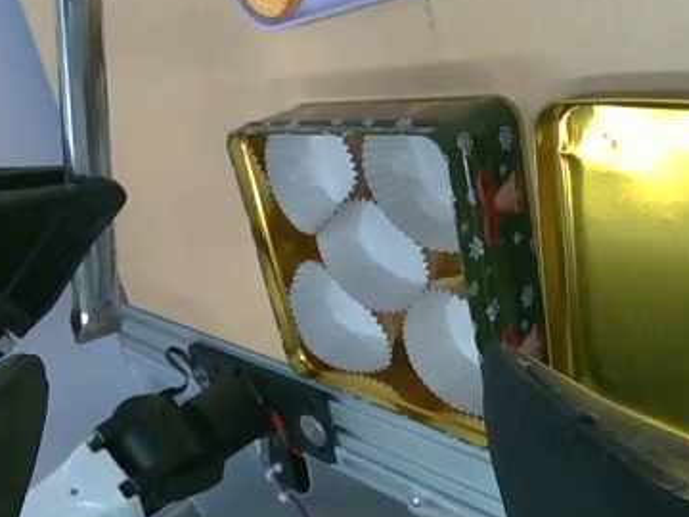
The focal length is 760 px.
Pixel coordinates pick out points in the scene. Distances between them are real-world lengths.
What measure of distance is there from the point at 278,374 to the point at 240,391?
42 millimetres

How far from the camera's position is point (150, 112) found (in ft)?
2.008

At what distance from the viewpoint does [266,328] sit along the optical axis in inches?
24.33

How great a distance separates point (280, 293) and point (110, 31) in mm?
279

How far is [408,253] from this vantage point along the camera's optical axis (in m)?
0.415

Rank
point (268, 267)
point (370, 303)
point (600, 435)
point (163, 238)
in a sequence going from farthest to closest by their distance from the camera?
point (163, 238) → point (268, 267) → point (370, 303) → point (600, 435)

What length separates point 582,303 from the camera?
1.224 feet

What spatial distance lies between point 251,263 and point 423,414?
0.685ft

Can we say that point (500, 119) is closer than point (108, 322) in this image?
Yes

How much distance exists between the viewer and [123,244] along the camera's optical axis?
77.0cm

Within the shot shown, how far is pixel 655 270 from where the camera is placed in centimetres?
33.9

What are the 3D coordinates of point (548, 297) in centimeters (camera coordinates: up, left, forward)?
(-1.9, -9.9, 37.8)

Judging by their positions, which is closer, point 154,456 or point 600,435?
point 600,435

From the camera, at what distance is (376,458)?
1.897ft

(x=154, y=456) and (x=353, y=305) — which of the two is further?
(x=154, y=456)

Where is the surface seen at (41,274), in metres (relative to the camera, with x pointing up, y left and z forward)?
(-0.008, 0.141, 0.342)

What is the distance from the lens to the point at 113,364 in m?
0.903

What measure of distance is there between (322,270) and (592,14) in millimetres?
222

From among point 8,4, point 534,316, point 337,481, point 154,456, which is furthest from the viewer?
point 8,4

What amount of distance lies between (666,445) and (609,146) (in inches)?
10.04

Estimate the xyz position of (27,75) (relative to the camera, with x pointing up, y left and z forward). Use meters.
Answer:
(0.194, 0.336, 0.780)

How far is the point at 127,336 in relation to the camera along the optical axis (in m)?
0.874

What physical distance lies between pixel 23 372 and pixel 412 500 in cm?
47.0
